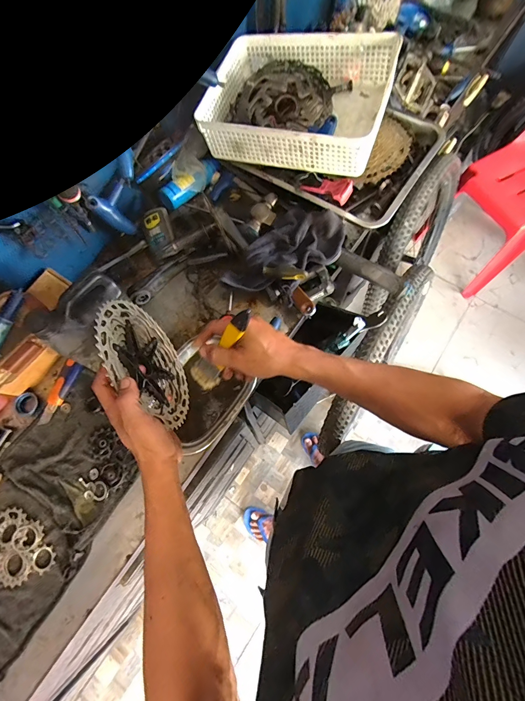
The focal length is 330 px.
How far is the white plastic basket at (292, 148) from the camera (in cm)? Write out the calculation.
Edge pixels: (195, 110), (386, 110)
Real size across the line of sight ≈ 36.2 cm
Apparent size = 386 − 195 = 191 px
Distance = focal length × real size ÷ apparent size = 330 × 36.2 ÷ 191 = 62.5 cm
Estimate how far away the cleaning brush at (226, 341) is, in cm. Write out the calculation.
Edge pixels: (245, 309), (204, 391)
Real size across the line of sight ≈ 12.4 cm
Apparent size = √((245 − 204)² + (391 − 309)²) = 92 px
Distance = focal length × real size ÷ apparent size = 330 × 12.4 ÷ 92 = 44.5 cm
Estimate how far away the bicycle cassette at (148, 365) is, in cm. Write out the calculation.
Edge pixels: (108, 301), (175, 430)
Real size across the line of sight ≈ 21.4 cm
Apparent size = √((175 − 108)² + (430 − 301)²) = 145 px
Distance = focal length × real size ÷ apparent size = 330 × 21.4 ÷ 145 = 48.7 cm
